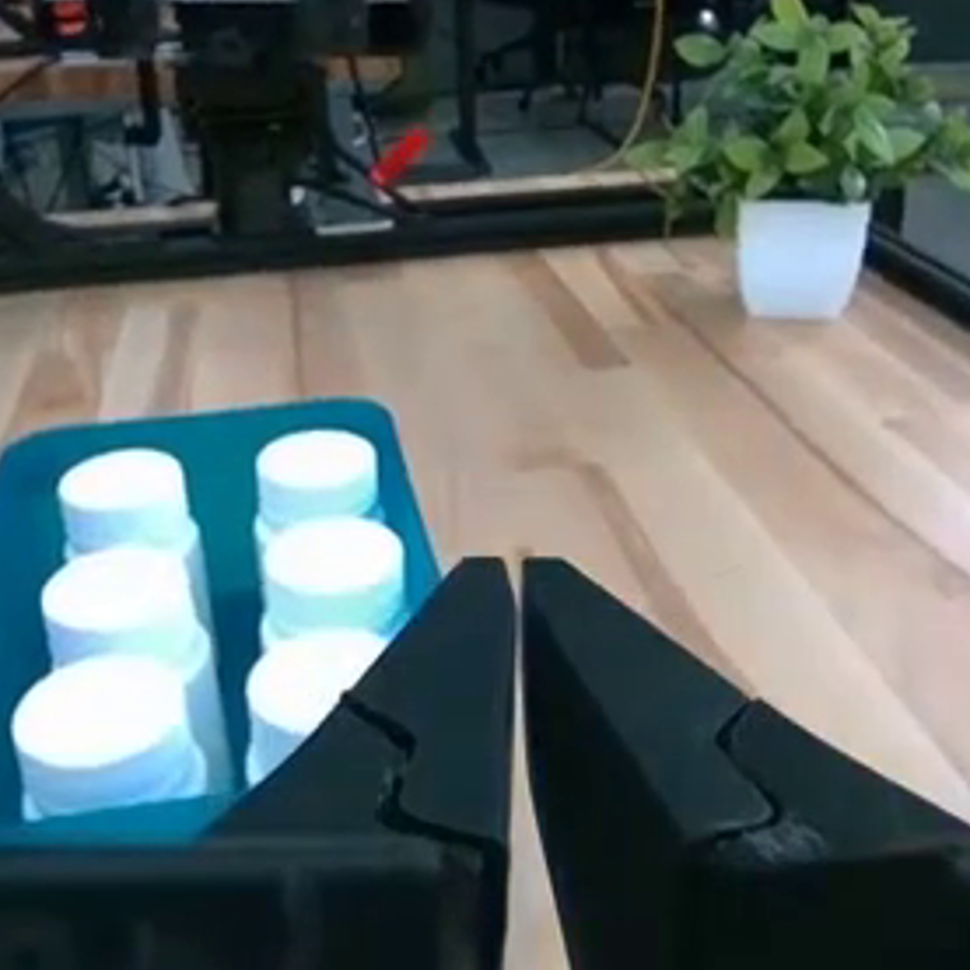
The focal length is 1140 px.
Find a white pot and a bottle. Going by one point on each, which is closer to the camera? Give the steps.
White pot: at (803, 239), depth ≈ 57.9 cm
Bottle: at (103, 733), depth ≈ 22.1 cm
Depths: 22.1 < 57.9
Answer: bottle
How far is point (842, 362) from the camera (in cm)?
56.1
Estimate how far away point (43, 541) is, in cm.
36.9
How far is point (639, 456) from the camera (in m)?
0.480
